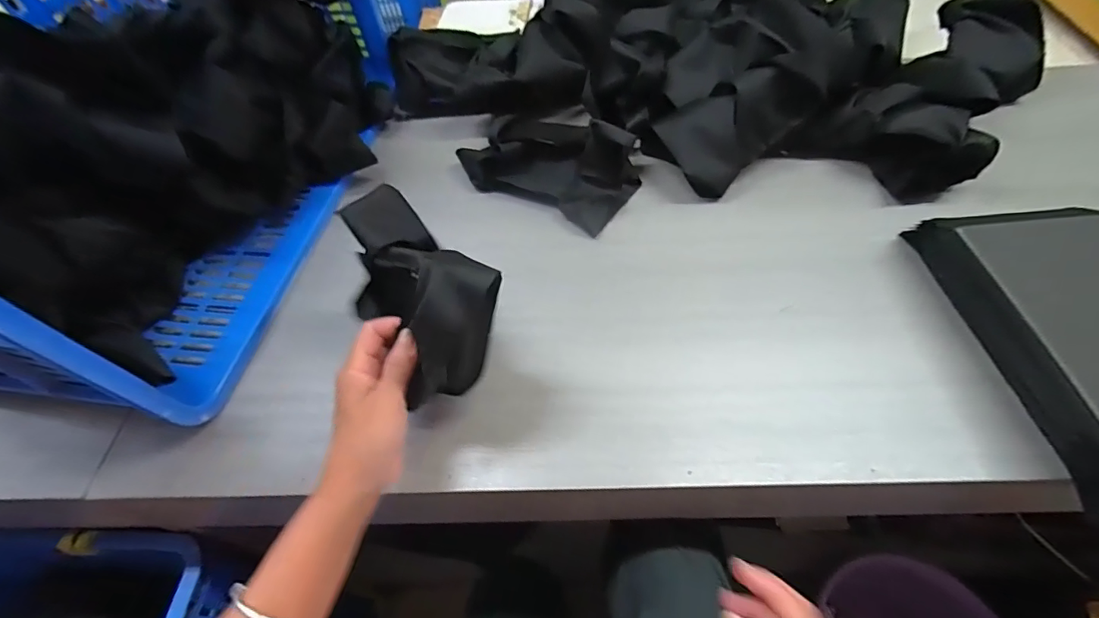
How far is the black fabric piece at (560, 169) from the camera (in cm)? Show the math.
Edge pixels: (459, 148), (616, 212)
Physical size ≈ 21.7 cm
Size in the image = √((616 - 459)² + (212 - 148)²) = 170 px
Focal length ≈ 480 px
Distance = focal length · physical size / size in the image = 480 · 21.7 / 170 = 61.3 cm
